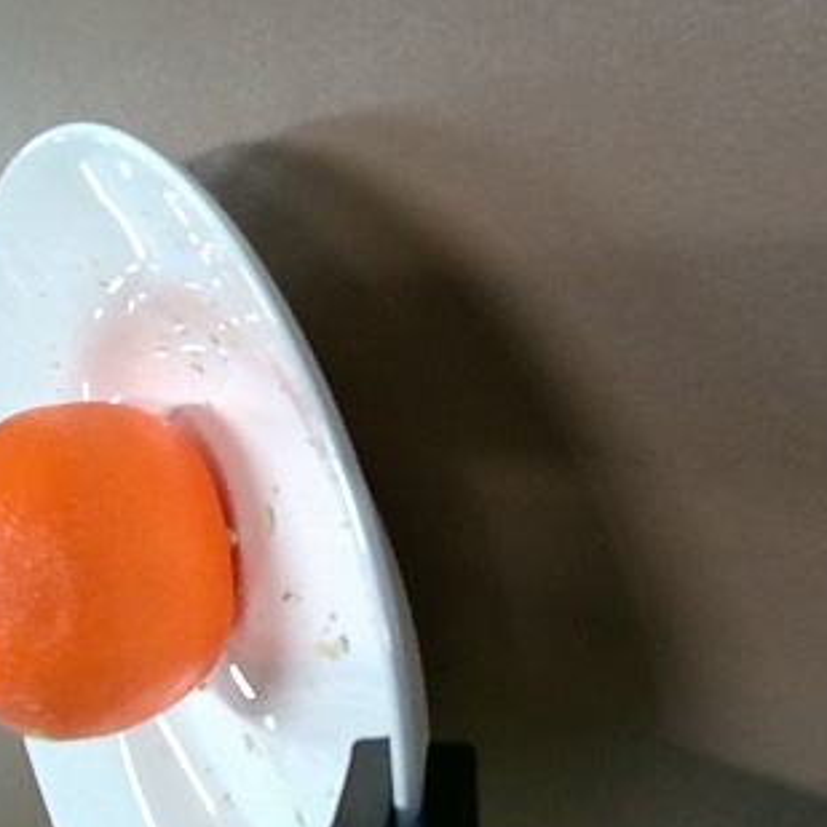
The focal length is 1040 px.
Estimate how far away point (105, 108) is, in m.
0.25
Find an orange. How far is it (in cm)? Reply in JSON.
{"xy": [76, 525], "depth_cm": 19.8}
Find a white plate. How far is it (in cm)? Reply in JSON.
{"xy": [113, 285], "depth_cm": 21.9}
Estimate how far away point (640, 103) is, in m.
0.14
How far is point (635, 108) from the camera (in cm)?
13.7
